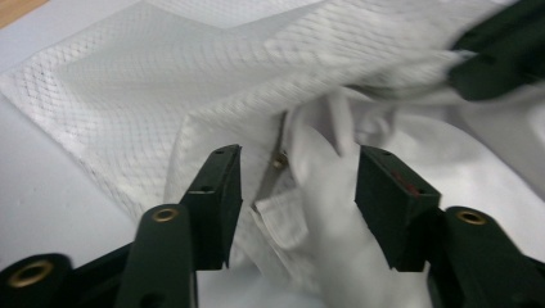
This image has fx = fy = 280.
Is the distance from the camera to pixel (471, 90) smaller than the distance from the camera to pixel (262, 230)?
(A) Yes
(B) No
A
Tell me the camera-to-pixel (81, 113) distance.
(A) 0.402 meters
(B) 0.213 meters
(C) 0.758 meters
B
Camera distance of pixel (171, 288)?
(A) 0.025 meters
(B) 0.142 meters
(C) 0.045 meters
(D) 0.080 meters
C
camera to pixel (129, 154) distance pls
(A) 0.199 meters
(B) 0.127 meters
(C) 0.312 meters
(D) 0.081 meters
A
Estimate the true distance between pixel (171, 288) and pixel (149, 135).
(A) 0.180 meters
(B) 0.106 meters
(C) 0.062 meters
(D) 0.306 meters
A
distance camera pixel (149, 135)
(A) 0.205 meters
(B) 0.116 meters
A
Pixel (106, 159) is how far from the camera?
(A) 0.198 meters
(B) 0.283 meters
A
